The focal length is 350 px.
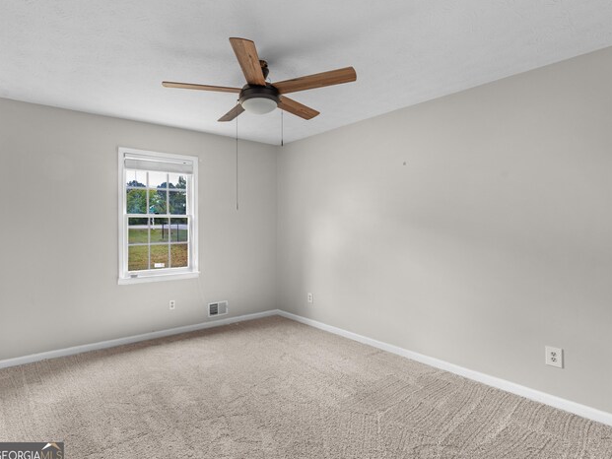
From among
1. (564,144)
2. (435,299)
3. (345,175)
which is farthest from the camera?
(345,175)

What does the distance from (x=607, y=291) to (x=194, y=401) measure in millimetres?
3061

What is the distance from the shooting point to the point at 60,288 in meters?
3.58

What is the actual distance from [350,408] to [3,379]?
9.79 ft

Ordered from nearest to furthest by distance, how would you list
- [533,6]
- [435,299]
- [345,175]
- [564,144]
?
[533,6]
[564,144]
[435,299]
[345,175]

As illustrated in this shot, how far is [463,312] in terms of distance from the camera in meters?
3.11

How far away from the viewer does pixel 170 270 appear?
172 inches

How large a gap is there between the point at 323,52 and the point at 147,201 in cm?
284

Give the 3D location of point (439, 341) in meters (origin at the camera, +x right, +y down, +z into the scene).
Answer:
(1.26, 1.06, 3.29)

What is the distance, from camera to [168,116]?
3.84m

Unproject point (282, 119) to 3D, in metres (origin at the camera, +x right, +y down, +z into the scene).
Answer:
(-0.27, -1.24, 3.92)

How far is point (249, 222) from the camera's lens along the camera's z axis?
4998 mm

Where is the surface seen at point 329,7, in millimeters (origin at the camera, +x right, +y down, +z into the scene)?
(133, -1249, 1953)

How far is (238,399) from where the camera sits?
270 centimetres

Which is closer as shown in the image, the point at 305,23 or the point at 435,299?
the point at 305,23

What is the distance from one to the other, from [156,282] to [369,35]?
350cm

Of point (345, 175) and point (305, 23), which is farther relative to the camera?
point (345, 175)

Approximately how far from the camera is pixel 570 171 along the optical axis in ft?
8.22

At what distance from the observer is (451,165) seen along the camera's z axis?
319cm

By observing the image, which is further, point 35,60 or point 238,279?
point 238,279

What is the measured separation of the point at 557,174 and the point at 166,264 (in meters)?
4.15

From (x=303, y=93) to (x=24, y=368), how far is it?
364 centimetres

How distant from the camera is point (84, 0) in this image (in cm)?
189
